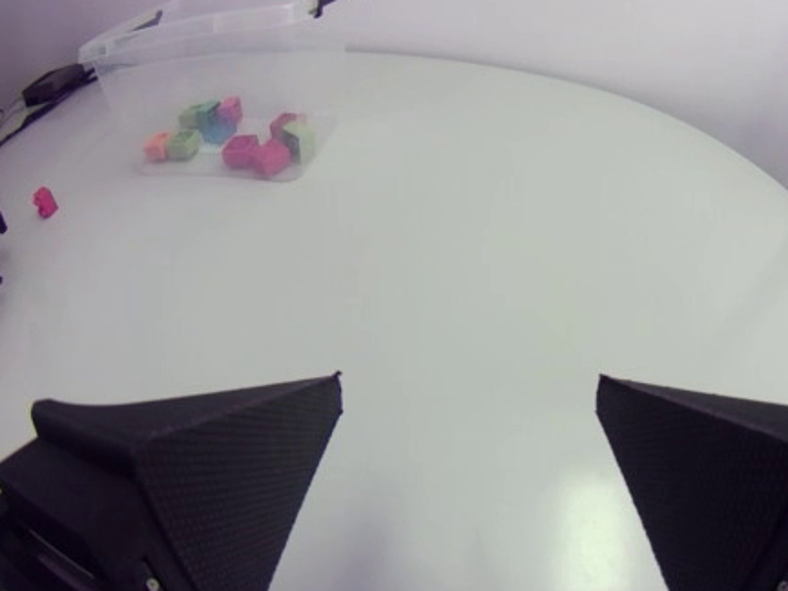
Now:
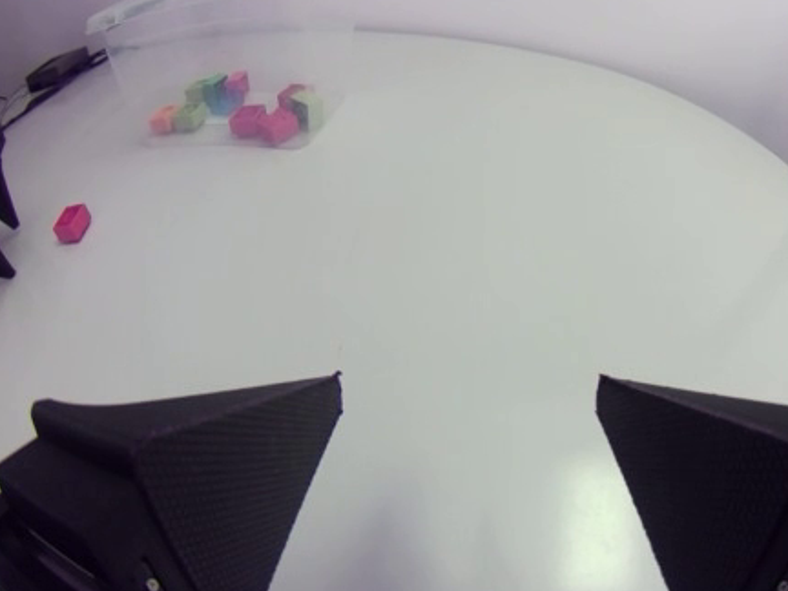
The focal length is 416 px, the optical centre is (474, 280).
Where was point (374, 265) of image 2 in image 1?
[366, 301]
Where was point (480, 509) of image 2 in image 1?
[468, 538]
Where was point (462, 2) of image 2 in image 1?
[454, 22]
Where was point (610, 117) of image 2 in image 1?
[600, 140]
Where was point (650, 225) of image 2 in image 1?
[638, 253]
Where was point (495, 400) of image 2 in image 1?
[482, 434]
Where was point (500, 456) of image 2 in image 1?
[487, 488]
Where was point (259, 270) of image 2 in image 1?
[255, 306]
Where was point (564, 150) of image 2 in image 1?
[554, 177]
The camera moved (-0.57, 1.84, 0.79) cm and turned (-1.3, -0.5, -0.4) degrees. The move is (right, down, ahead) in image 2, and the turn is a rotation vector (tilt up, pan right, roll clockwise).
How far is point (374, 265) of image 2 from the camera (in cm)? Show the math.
In image 1: (366, 301)
Lens distortion: small
Corrected for the turn = (366, 301) rotated by (1.3, 0.5, 0.4) degrees = (370, 291)
Shift in y = 291 - 265 = 26 px
Pixels from centre = 291 - 280 = 11 px
Depth = (focal length * move down - pixels from centre * move ahead) / shift = (416 * 1.84 - 11 * 0.79) / 26 = (765.44 - 8.69) / 26 = 756.75 / 26 = 29.1 cm
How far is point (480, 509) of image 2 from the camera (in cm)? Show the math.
In image 1: (468, 538)
Lens distortion: too large to triangulate
Estimated depth: about 18.8 cm
